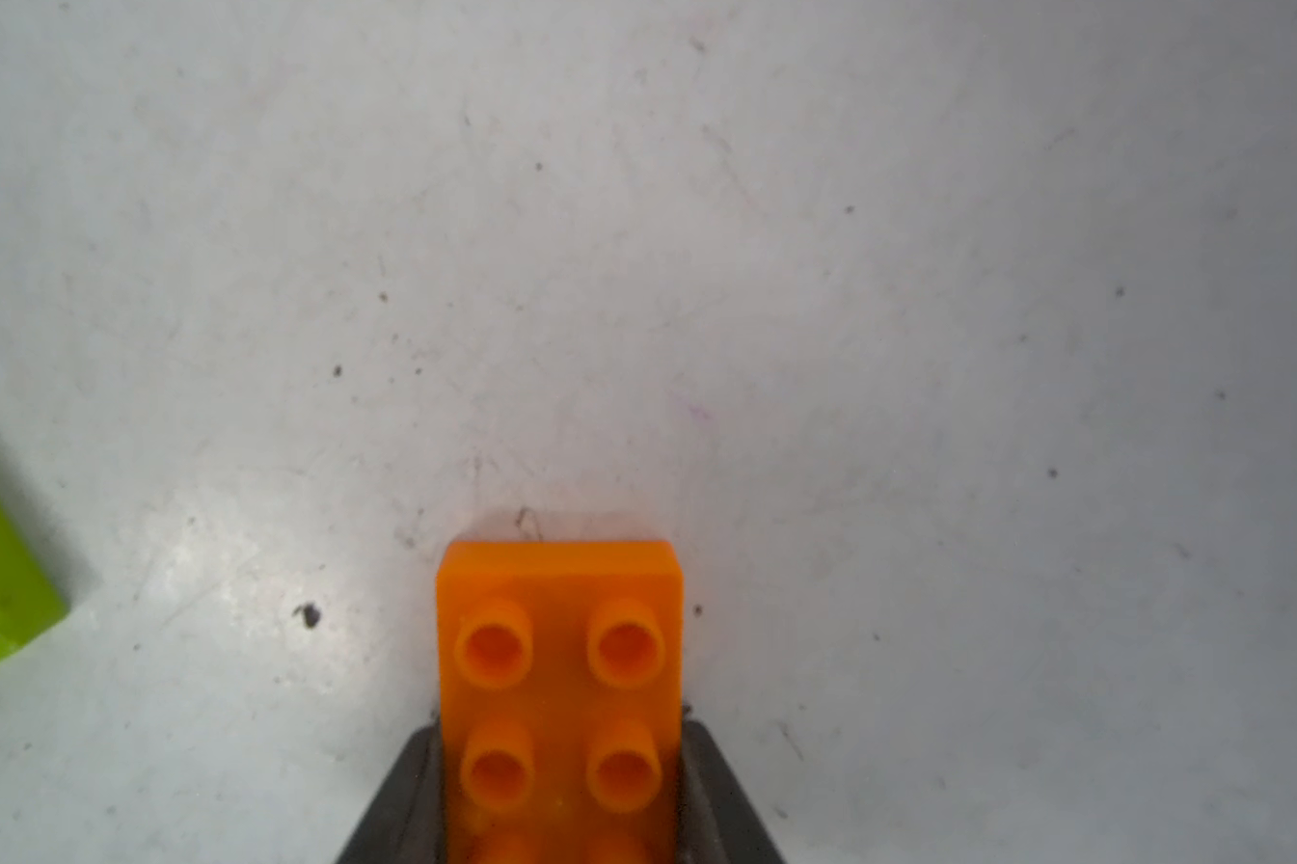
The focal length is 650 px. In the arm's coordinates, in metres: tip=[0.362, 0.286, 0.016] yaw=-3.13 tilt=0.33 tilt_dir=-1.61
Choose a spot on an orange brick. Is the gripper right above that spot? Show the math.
Orange brick: at (556, 667)
Going straight down, the gripper lands at: (568, 766)
Error right in the image ≈ -0.002 m
Error up in the image ≈ 0.020 m
Image right, in the arm's axes = (cos(yaw), sin(yaw)) = (cos(-3.13), sin(-3.13)) = (-1.000, -0.012)
Image up, in the arm's axes = (-sin(yaw), cos(yaw)) = (0.012, -1.000)
Move = error right * image right + error up * image up = -0.002 * (-1.000, -0.012) + 0.020 * (0.012, -1.000) = (0.002, -0.020) m
Target = tip + move = (0.362, 0.286) + (0.002, -0.020) = (0.364, 0.266) m
Distance to move = sqrt(0.002^2 + (-0.020)^2) = 0.02010 m
Lined up (within 0.02 m)? 0.02010 >= 0.02, so no
